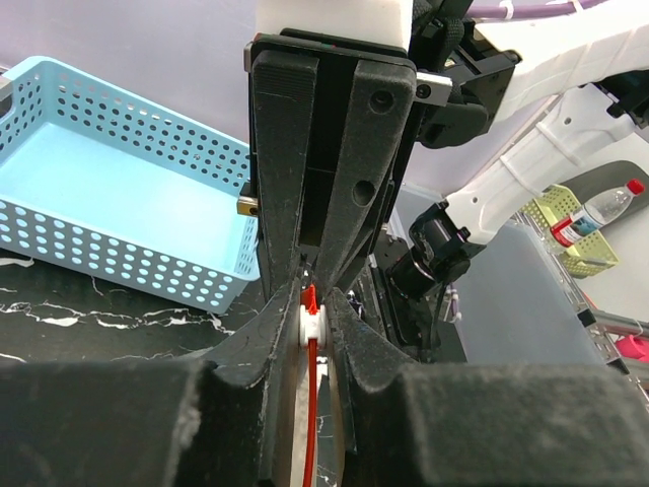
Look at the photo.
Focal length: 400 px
The nearer to the camera, of pixel (217, 212) and pixel (309, 179), is pixel (309, 179).
The nearer to the camera, of pixel (424, 334) and pixel (529, 448), is pixel (529, 448).
The nearer to the camera, of pixel (581, 58) and pixel (479, 348), is pixel (581, 58).
Looking through the camera, pixel (560, 295) is about eighty-two centimetres away.
